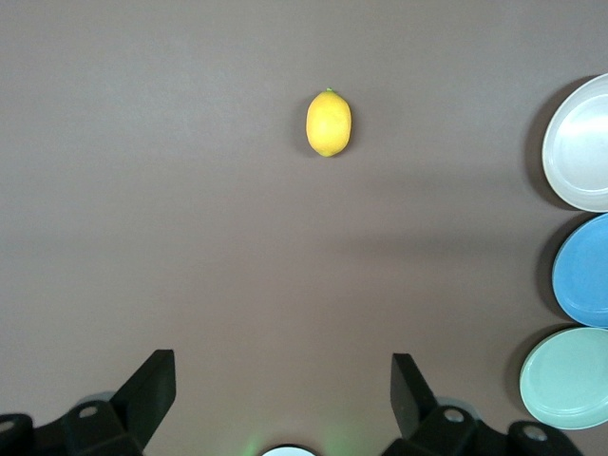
1. For alignment with the yellow lemon seen at <328, 119>, how should the TCP move across and up or down in its own frame?
right 4 cm, up 18 cm
